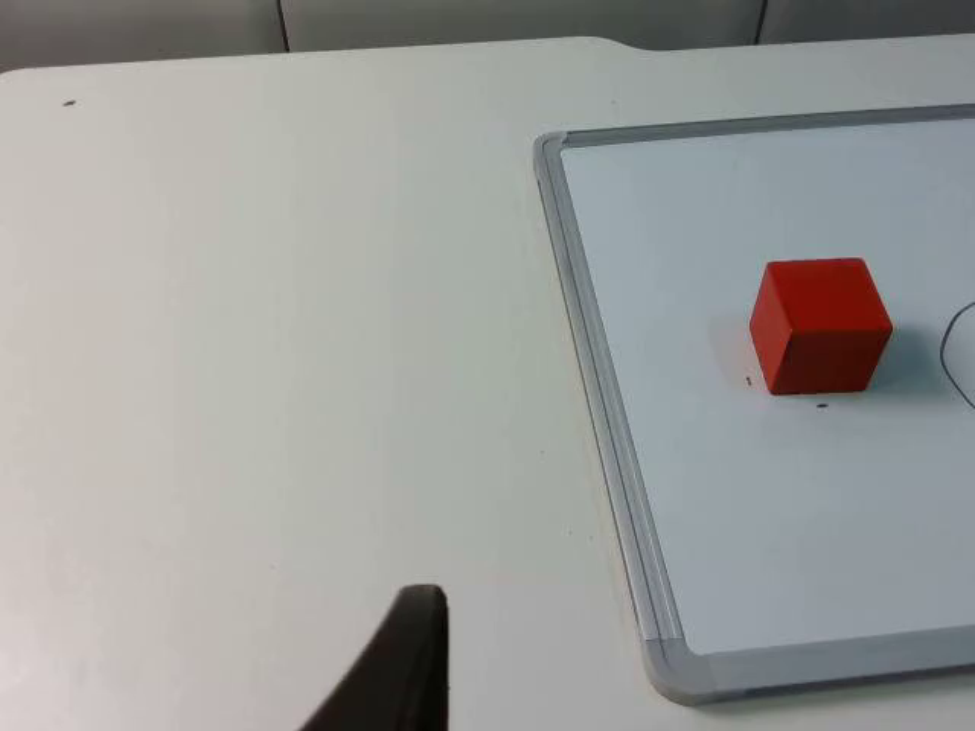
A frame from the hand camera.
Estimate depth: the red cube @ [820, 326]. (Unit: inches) The depth is 17.5 inches.
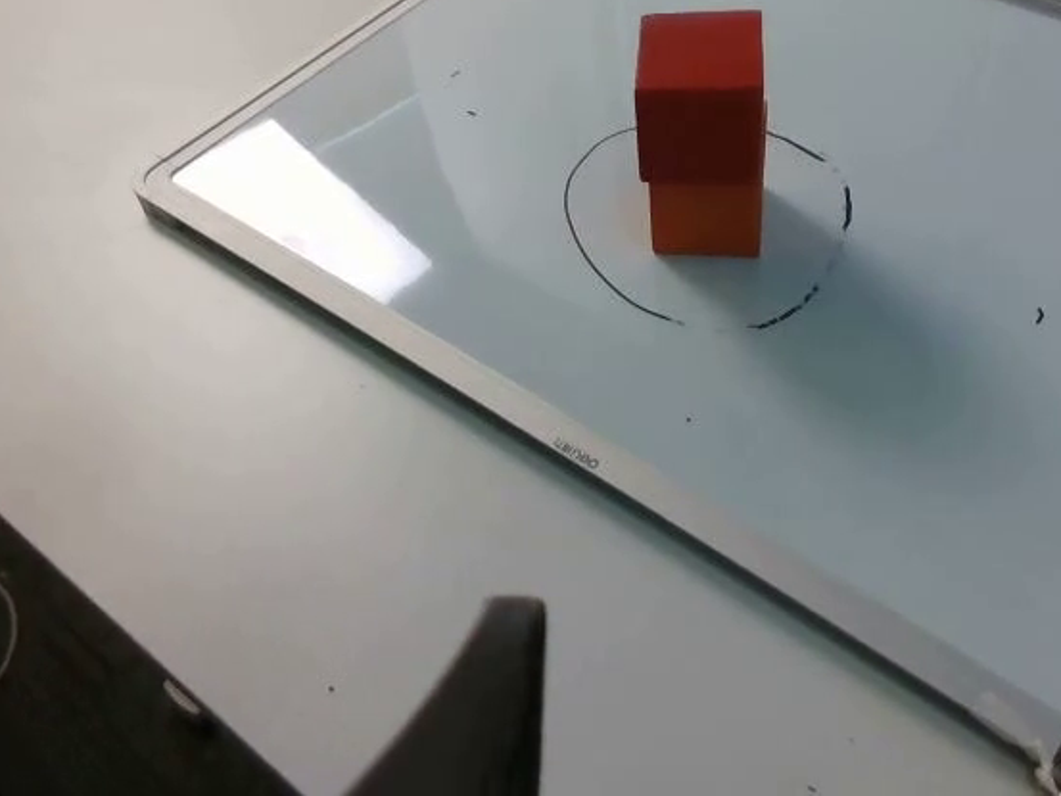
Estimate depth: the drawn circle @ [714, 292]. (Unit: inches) The depth is 20.3 inches.
